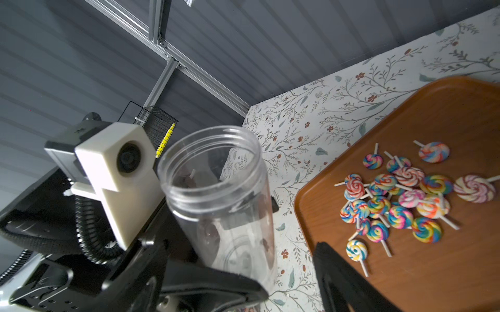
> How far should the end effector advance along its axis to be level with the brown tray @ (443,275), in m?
0.049 m
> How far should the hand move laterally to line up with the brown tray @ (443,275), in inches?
8.2 in right
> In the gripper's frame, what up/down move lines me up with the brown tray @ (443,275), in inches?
3.9 in down
